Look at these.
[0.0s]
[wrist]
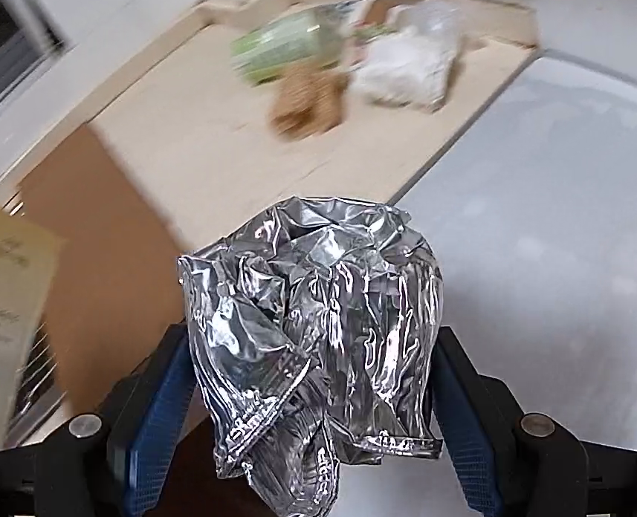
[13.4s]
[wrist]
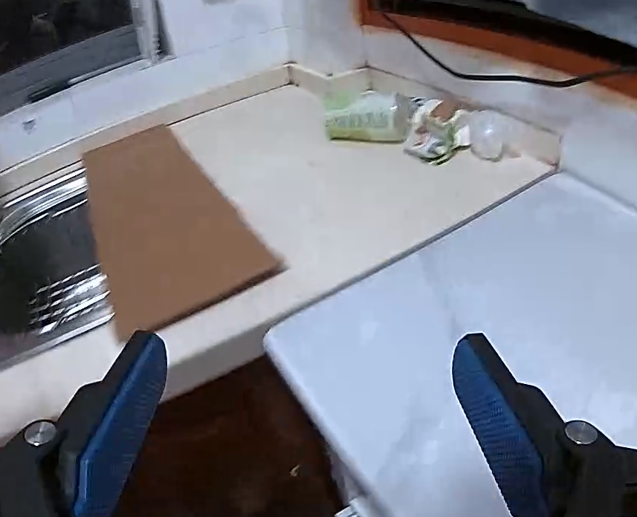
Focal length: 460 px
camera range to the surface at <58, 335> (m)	0.395
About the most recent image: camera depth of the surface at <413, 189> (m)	0.516
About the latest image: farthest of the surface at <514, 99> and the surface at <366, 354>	surface at <514, 99>
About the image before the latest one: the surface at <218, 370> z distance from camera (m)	0.103
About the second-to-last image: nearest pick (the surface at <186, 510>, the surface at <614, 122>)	surface at <614, 122>
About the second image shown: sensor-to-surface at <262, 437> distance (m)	0.499
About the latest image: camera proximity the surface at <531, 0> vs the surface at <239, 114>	surface at <531, 0>
